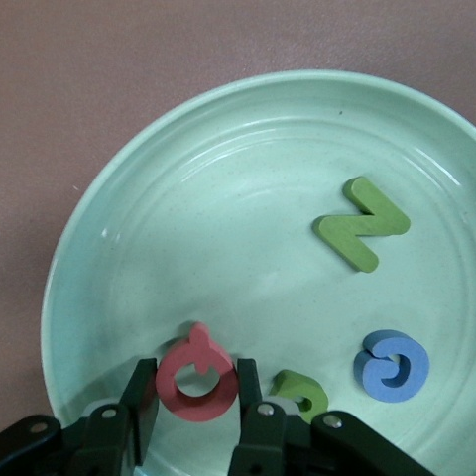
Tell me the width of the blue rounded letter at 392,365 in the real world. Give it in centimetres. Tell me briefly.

Approximately 3.1 centimeters.

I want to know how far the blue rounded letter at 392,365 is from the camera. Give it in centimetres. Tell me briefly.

16.7 centimeters.

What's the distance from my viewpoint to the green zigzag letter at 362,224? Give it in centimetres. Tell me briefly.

Roughly 15.6 centimeters from the viewpoint.

